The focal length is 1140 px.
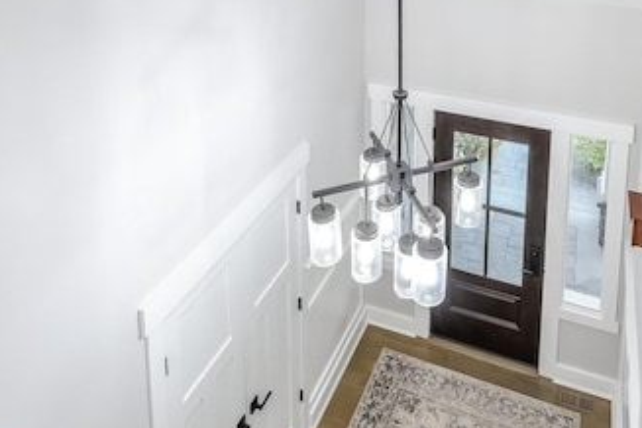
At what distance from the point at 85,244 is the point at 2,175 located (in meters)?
0.51

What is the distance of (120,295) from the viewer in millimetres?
3787

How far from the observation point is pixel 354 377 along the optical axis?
6.31 metres

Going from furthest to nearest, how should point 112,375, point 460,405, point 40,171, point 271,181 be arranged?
point 460,405, point 271,181, point 112,375, point 40,171

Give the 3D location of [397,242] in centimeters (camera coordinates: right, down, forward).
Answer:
(24, 9, 360)

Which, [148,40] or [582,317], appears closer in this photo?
[148,40]

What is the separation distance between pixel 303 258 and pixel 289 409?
2.49 ft

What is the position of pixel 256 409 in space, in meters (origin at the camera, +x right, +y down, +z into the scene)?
(-0.29, 0.89, 5.17)

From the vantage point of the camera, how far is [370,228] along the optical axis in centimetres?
362

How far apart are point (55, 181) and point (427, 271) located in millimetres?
1142

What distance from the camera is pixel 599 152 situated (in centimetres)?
579

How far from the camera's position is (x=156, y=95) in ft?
12.4

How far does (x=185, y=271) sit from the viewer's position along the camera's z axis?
4.18m

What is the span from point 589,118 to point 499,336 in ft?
4.99

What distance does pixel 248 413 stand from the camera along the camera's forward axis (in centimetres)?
509

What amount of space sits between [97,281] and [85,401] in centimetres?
41

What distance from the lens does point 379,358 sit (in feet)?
21.2

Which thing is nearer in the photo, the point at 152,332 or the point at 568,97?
the point at 152,332

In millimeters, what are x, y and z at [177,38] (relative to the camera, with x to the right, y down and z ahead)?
(-485, -595, 3842)

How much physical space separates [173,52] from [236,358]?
5.18 feet

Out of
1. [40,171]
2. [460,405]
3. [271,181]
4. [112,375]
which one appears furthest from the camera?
[460,405]

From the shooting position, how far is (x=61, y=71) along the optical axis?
324 centimetres

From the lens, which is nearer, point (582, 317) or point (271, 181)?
point (271, 181)
